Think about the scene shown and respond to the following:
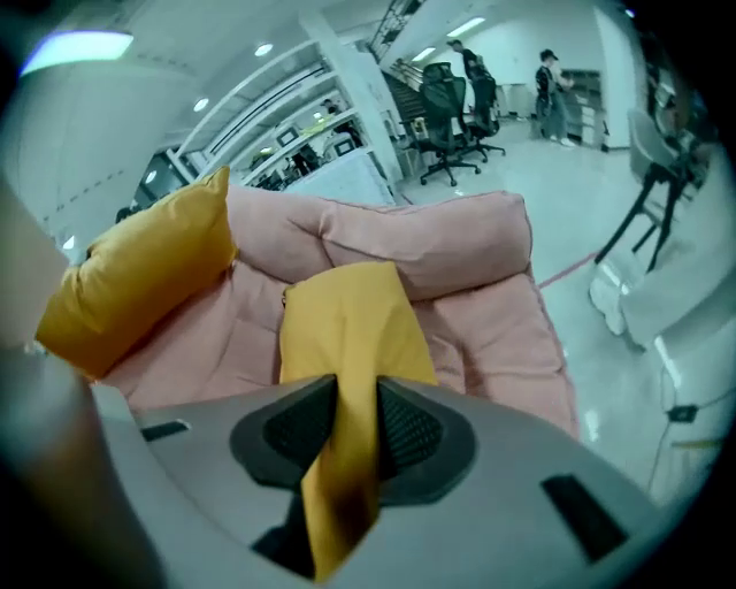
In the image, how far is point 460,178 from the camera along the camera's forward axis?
57.55 inches

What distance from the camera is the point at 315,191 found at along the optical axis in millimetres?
1077

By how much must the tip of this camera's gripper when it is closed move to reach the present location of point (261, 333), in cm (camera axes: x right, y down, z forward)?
(-18.6, 2.6, 20.7)

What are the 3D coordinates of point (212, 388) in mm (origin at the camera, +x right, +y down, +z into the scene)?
(-253, 164, 224)

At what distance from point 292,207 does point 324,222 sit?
7.6 centimetres

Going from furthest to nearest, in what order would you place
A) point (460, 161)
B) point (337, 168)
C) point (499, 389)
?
point (460, 161) > point (337, 168) > point (499, 389)

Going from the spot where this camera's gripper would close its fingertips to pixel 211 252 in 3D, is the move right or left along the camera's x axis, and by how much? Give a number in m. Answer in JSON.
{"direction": "left", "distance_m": 0.242}

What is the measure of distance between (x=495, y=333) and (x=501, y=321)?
0.079 ft

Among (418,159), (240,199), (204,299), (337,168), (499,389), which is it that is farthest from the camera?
(418,159)

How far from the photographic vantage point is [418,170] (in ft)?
6.317

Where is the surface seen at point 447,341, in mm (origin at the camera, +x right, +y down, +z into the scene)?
(176, 95, 316)

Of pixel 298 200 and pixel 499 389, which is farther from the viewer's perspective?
pixel 298 200

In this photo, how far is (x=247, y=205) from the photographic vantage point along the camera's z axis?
0.309 m

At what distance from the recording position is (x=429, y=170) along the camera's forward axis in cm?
161.9

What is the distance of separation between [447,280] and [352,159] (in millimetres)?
1066

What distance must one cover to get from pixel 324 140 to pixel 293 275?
2124mm

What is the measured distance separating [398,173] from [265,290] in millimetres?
2313

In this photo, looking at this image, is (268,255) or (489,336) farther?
(268,255)

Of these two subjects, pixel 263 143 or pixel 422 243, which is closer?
pixel 422 243

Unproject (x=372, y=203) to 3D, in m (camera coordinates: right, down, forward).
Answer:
(0.090, -0.629, 1.127)

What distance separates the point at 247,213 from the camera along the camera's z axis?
0.309 metres

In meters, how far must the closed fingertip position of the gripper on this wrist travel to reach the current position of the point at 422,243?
0.252

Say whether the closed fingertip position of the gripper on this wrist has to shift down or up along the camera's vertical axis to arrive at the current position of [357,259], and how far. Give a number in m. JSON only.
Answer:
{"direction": "up", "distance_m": 0.119}

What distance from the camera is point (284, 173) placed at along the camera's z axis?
2.054 m

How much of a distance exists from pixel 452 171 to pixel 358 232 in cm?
209.8

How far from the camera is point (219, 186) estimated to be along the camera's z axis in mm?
195

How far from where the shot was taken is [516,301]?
0.251 meters
